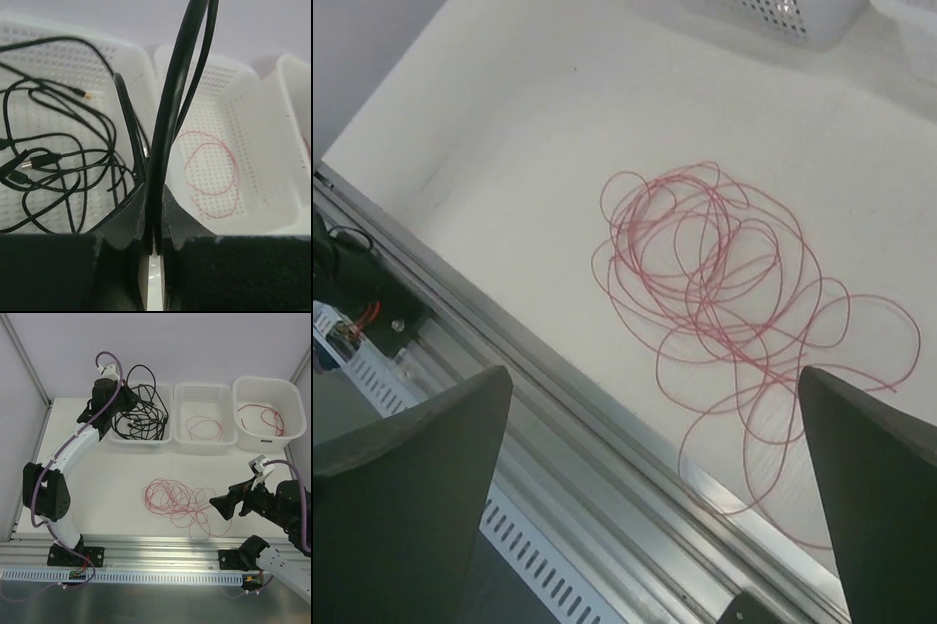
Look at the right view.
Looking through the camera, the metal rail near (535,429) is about 48cm away.
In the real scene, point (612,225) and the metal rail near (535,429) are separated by 21cm, point to point.
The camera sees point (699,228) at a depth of 49cm.
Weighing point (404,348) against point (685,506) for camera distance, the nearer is point (685,506).
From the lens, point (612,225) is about 52cm away.
